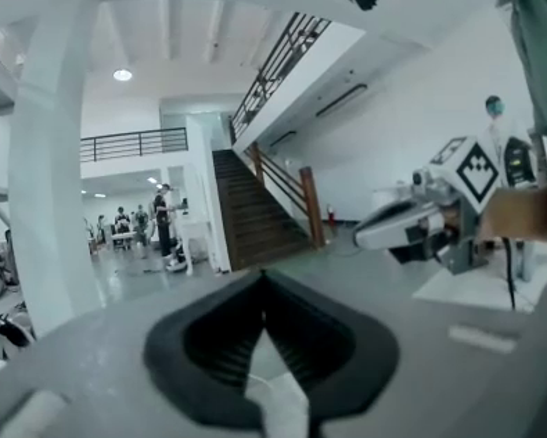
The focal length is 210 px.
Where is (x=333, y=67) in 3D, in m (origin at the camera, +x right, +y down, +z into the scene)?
(0.867, -2.012, 2.327)

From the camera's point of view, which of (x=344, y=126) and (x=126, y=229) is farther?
(x=126, y=229)

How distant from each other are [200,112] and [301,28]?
4.622 metres

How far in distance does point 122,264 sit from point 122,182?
10.496ft

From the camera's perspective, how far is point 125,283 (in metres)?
2.756

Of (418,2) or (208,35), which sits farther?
(208,35)

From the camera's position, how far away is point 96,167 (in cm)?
481.2

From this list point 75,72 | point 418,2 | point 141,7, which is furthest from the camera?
point 141,7

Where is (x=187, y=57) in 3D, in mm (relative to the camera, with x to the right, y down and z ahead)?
(-2745, -5086, 5054)

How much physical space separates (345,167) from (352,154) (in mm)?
339

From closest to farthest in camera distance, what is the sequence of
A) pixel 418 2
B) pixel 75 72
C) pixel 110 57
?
1. pixel 75 72
2. pixel 418 2
3. pixel 110 57

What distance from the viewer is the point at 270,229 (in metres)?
3.835

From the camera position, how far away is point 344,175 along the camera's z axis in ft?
14.340

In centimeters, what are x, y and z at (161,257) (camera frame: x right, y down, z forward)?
(-233.7, 89.0, 415.3)

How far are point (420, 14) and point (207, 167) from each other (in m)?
3.327

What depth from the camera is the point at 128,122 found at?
4.997 meters

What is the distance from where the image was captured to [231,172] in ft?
17.450

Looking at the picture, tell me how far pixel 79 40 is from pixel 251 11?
17.977ft

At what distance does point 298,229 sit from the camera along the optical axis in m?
3.949

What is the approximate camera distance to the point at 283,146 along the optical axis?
596.8cm

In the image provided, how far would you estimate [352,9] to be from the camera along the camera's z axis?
1.271 metres

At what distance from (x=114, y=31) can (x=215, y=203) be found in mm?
5273
